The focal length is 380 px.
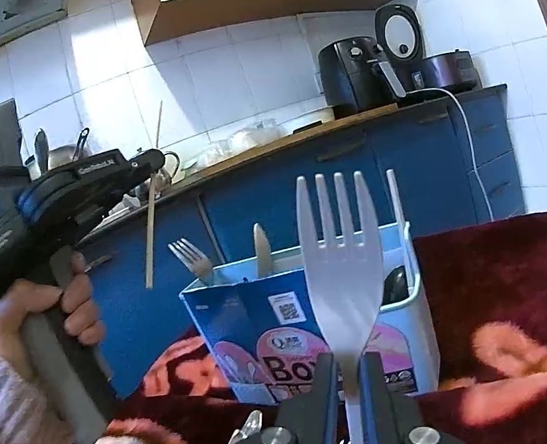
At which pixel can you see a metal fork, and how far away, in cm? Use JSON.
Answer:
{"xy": [189, 255], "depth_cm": 35.6}

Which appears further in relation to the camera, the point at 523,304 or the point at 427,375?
the point at 523,304

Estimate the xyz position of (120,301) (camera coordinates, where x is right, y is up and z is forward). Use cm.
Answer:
(-29.9, -14.2, 68.4)

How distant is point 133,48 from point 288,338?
4.070 ft

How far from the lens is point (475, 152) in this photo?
1.172 metres

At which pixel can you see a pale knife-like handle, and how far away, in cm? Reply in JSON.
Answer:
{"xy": [261, 249], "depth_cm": 30.7}

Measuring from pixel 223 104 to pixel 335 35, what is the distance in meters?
0.613

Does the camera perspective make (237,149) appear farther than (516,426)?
Yes

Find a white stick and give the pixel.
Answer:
[394, 202]

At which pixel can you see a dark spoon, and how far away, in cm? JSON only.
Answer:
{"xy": [397, 283], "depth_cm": 27.1}

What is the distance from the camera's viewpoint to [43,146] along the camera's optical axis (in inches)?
22.21

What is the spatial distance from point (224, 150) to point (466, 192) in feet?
2.571

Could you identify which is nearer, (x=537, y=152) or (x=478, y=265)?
(x=478, y=265)

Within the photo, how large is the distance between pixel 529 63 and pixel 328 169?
0.964m

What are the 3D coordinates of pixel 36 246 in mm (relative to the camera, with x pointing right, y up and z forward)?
(-137, -9, 189)

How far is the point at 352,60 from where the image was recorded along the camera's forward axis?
1173mm

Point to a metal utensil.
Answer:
(248,426)

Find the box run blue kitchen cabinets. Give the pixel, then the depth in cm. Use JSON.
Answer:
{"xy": [282, 202], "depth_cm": 84.5}

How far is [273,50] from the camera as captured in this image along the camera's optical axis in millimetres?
1391

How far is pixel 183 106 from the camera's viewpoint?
1249mm

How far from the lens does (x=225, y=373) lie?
1.037 ft

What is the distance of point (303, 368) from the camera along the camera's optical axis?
266mm

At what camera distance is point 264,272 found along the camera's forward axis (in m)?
0.309
